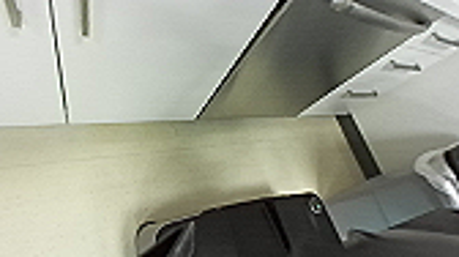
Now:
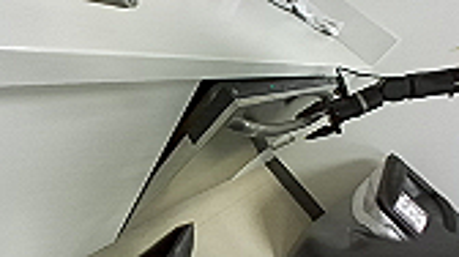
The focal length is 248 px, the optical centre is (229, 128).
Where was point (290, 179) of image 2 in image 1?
[357, 136]
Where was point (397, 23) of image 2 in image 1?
out of view
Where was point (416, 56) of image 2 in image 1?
out of view
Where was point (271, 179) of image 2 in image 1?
[337, 131]
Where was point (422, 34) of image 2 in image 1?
out of view
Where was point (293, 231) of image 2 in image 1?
[344, 182]
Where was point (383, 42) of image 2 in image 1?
out of view
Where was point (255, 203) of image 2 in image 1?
[314, 146]
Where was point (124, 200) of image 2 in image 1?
[211, 81]
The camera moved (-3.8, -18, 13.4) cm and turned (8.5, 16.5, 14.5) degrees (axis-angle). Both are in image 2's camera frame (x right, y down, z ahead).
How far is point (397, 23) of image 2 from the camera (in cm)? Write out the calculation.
In image 1: out of view, so can't triangulate
Depth by eye ≈ 115.3 cm
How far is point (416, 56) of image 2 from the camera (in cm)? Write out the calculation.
In image 1: out of view, so can't triangulate
Depth by eye ≈ 114.4 cm
